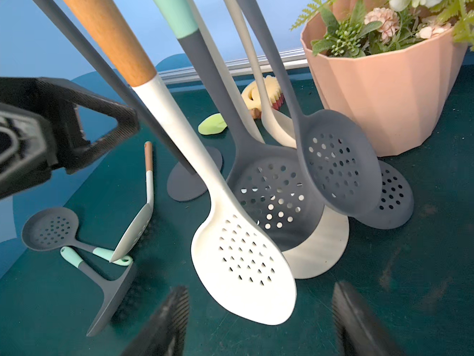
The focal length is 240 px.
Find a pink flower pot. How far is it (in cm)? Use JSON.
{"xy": [391, 90], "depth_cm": 27.5}
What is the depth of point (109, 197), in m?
0.612
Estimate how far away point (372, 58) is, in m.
0.252
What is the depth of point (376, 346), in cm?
6.6
